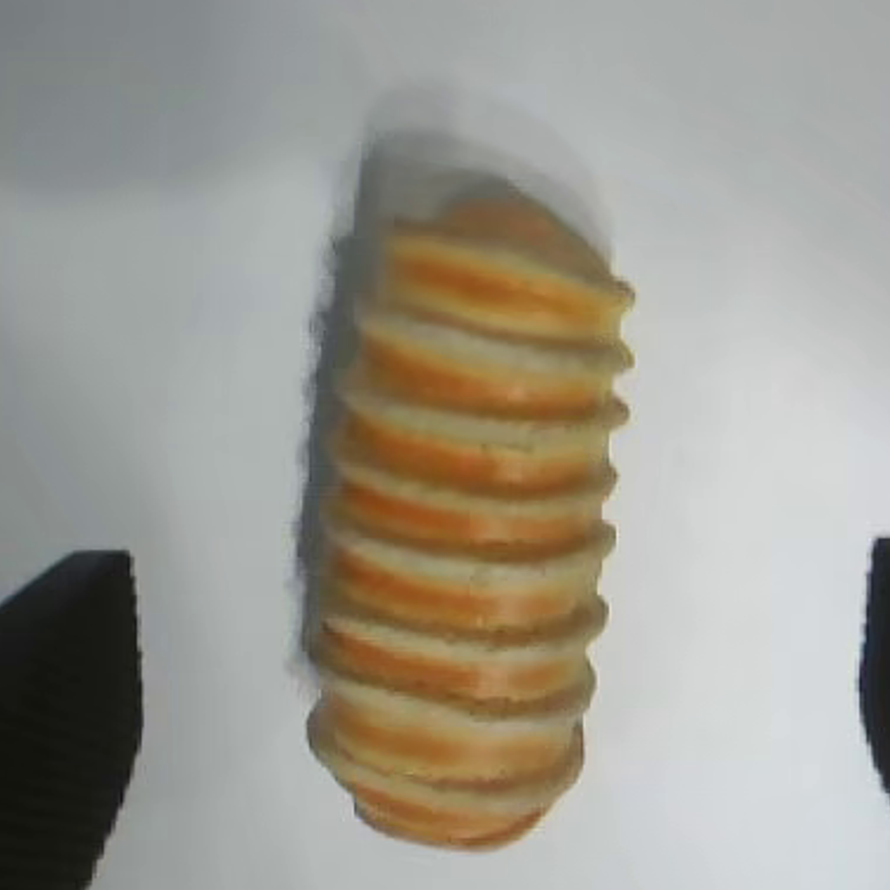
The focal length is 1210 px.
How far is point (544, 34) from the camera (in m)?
0.212
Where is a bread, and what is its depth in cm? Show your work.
Position in the image: (468, 579)
Endpoints: (435, 843), (504, 195)
Apparent span = sqrt((504 - 435)^2 + (843 - 195)^2) = 652 px
Actual span: about 11.4 cm
Distance = focal length * actual span / apparent span = 1210 * 11.4 / 652 = 21.2 cm
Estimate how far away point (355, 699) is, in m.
0.203
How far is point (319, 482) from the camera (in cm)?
23.5
